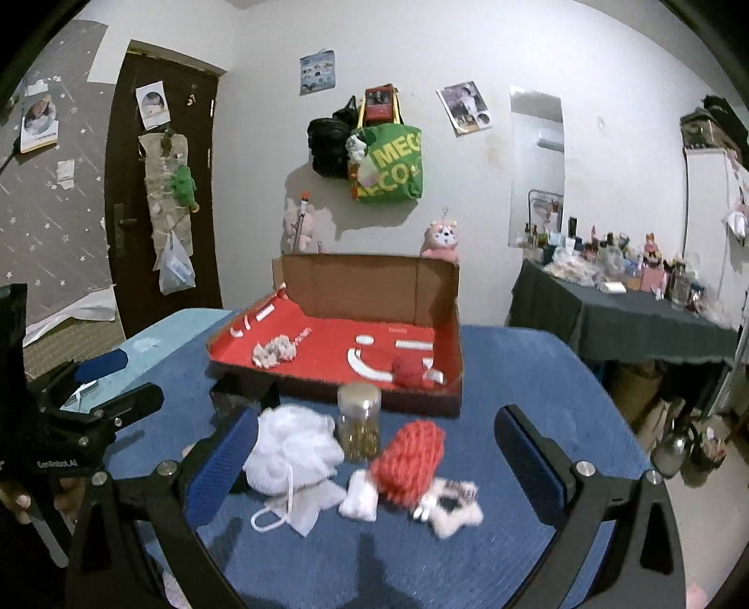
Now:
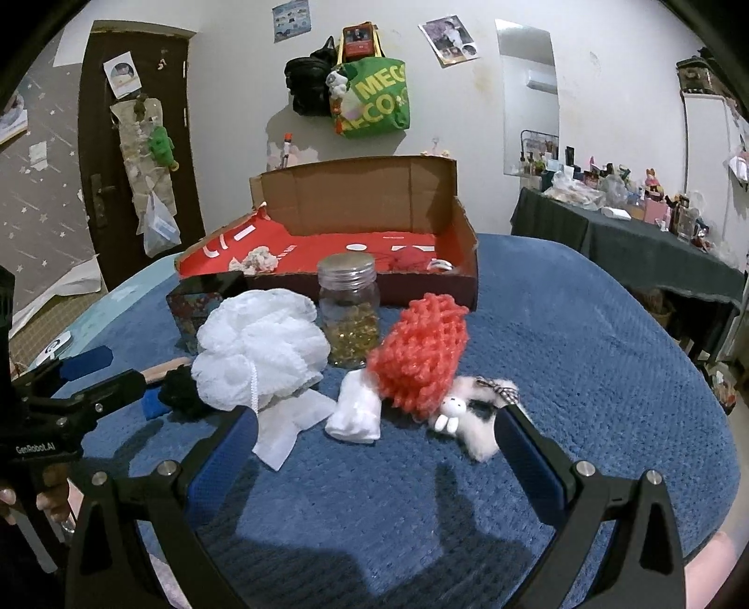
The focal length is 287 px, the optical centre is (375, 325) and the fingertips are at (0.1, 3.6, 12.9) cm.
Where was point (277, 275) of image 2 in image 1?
[300, 379]
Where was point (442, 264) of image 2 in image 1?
[435, 376]
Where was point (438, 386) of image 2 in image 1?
[417, 492]
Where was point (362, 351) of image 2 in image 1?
[366, 453]
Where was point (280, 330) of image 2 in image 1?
[310, 445]
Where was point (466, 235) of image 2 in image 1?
[457, 357]
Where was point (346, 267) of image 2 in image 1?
[360, 399]
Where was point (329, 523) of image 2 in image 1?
[339, 571]
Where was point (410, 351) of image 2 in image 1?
[400, 469]
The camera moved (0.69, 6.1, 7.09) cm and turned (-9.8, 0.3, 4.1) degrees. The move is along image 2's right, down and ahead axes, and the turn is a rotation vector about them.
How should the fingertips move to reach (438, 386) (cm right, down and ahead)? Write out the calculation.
Match in image 1: (417, 492)
Lens distortion: too large to triangulate
Depth ≈ 14.3 cm
Right of the camera ≈ 3.3 cm
Down from the camera ≈ 3.2 cm
From the fingertips = (right, down, depth) - fingertips = (3.3, 3.2, 14.3) - (0.1, 3.6, 12.9) = (3.2, -0.4, 1.4) cm
Would the fingertips close on that exact spot? maybe
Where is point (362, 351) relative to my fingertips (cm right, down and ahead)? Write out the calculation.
Match in image 1: (366, 453)
Lens distortion: too large to triangulate
Depth ≈ 20.8 cm
Right of the camera = (x - centre x) × depth / focal length = (362 - 375) × 20.8 / 287 = -0.9 cm
Down from the camera = (y - centre y) × depth / focal length = (351 - 325) × 20.8 / 287 = 1.9 cm
From the fingertips = (right, down, depth) - fingertips = (-0.9, 1.9, 20.8) - (0.1, 3.6, 12.9) = (-1.0, -1.7, 7.9) cm
Would the fingertips close on that exact spot? no
